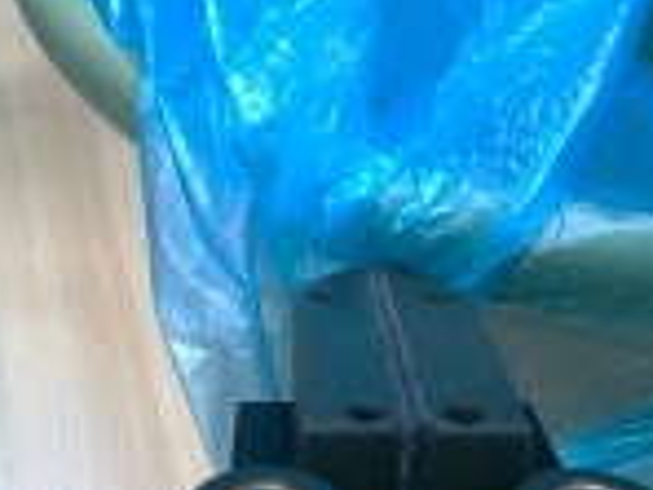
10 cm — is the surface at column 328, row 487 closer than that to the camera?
yes

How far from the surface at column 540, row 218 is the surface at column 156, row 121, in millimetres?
About 57 mm.

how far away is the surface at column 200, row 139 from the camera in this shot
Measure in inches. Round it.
I'd estimate 5 in.

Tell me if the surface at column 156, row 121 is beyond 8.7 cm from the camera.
yes

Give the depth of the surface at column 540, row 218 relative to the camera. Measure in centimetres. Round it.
I'd say 10 cm.

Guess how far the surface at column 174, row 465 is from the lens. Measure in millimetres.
306 mm, roughly.

